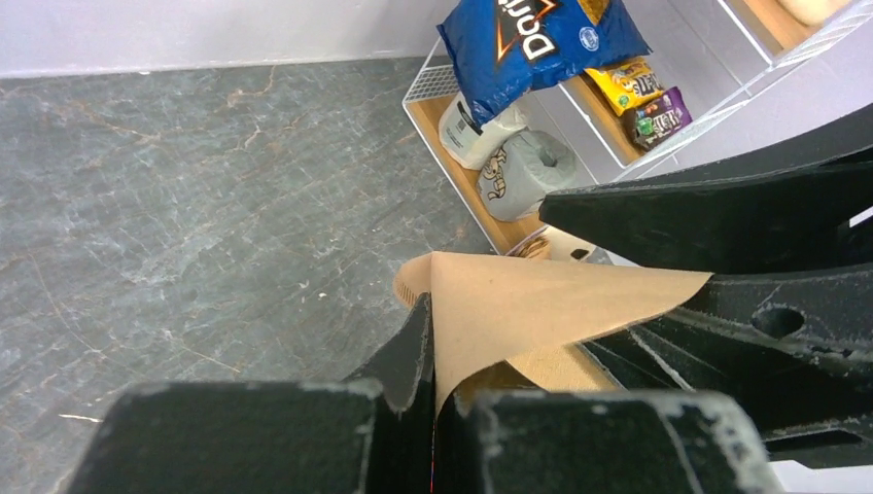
Under 3 centimetres from my fingertips to the filter @ (535,301)? -> No.
